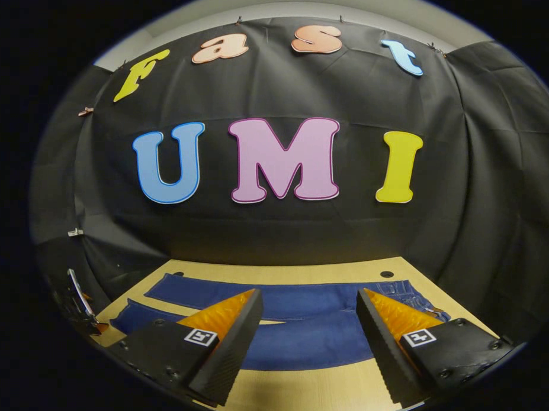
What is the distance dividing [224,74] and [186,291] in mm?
806

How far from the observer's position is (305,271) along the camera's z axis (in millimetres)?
640

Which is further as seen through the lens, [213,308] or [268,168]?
[268,168]

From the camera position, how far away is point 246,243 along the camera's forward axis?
0.62 meters

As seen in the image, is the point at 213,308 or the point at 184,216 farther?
the point at 184,216

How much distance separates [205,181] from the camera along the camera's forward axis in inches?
21.40

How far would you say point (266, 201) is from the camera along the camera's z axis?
1.832 ft

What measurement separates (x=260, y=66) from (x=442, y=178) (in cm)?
77.6

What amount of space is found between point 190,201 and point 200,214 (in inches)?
2.33

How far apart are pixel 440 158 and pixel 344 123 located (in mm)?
401

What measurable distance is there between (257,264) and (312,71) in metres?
0.76

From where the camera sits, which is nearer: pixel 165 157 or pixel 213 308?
pixel 213 308

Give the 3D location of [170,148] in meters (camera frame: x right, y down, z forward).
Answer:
(-0.327, -0.196, 0.497)

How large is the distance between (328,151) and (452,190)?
0.55 meters

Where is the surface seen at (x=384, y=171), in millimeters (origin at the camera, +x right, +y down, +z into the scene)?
(339, -123, 510)

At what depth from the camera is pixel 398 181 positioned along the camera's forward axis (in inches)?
20.22

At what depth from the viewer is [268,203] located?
56.1 centimetres

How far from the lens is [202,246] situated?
2.060 ft

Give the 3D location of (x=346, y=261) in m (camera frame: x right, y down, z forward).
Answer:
(0.264, 0.242, 0.648)

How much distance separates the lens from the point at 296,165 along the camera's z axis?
20.13 inches

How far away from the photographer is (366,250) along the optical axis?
2.046 feet
